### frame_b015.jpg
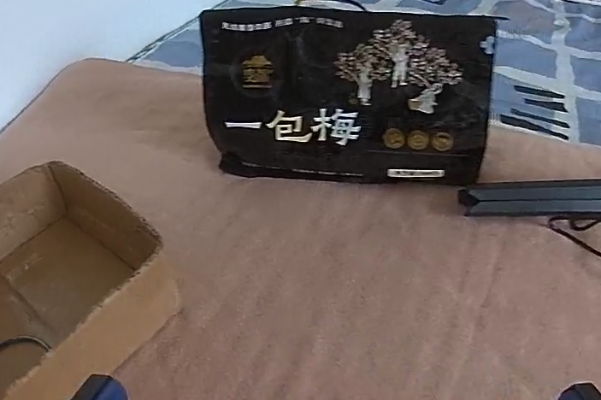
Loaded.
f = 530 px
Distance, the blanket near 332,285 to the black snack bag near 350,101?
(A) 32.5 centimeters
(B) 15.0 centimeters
B
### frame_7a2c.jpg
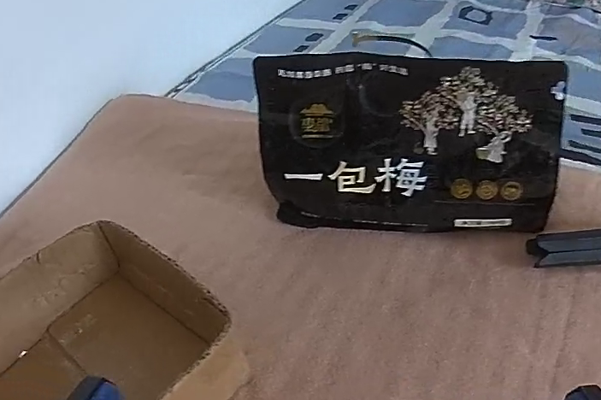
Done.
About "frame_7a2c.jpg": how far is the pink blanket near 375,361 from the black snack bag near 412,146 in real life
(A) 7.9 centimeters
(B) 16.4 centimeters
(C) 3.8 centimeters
B
